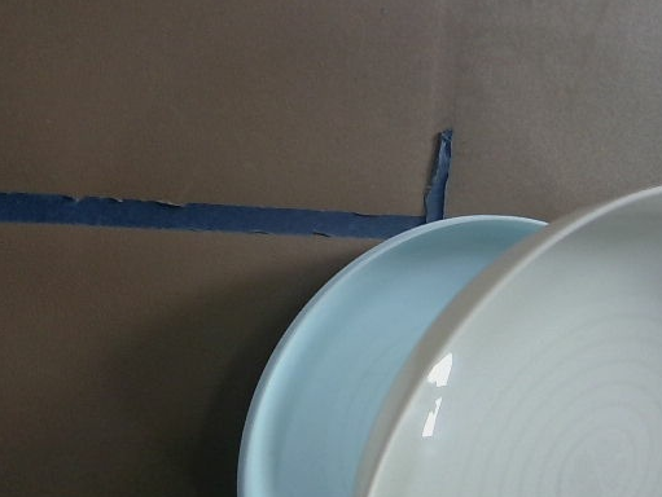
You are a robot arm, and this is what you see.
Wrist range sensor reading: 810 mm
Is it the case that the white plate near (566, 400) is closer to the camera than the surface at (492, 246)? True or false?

true

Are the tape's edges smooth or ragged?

Ragged

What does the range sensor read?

The range sensor reads 810 mm.

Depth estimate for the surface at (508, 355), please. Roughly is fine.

about 17 centimeters

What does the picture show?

A white dish overlaps a light blue dish on a brown surface marked with strips of dark blue tape.

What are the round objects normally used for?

Eating

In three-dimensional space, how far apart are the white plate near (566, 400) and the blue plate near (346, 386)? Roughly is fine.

about 8 centimeters

